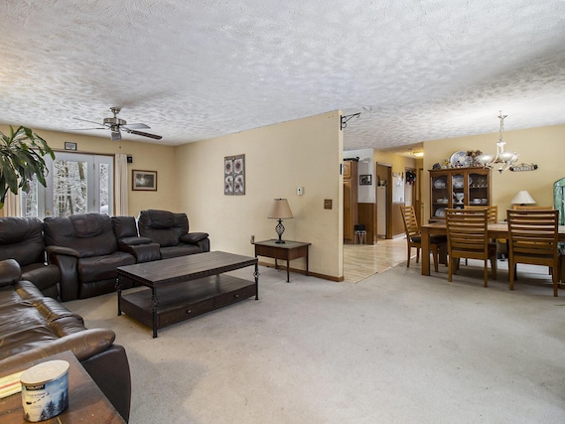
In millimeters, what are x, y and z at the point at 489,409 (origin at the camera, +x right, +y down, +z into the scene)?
(1156, 1106, 1761)

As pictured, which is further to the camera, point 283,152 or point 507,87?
point 283,152

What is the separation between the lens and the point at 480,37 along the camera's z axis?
7.75ft

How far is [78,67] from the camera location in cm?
285

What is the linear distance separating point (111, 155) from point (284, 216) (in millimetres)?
4112

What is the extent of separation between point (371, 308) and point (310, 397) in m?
1.66

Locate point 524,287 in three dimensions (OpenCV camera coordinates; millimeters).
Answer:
(3047, 949, 3959)

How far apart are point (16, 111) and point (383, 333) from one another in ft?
17.7

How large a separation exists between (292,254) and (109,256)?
2390 millimetres

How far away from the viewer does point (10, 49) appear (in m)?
2.49

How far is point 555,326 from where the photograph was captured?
9.31 feet

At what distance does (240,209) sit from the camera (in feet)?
19.1

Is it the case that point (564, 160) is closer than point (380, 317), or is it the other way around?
point (380, 317)

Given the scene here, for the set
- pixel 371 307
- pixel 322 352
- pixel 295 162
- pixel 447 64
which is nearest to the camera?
pixel 322 352

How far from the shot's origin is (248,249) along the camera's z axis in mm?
5716

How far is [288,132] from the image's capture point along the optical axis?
4.90m

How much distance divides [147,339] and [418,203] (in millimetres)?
8604

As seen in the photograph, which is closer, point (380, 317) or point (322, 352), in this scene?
point (322, 352)

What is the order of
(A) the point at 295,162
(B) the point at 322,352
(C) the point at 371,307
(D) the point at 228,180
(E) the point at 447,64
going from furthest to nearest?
(D) the point at 228,180 → (A) the point at 295,162 → (C) the point at 371,307 → (E) the point at 447,64 → (B) the point at 322,352

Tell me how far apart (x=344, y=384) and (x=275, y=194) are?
350cm

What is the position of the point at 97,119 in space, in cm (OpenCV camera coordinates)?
(-284, -142, 481)

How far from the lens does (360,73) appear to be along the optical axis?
303cm

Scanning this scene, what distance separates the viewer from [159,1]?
6.20 ft
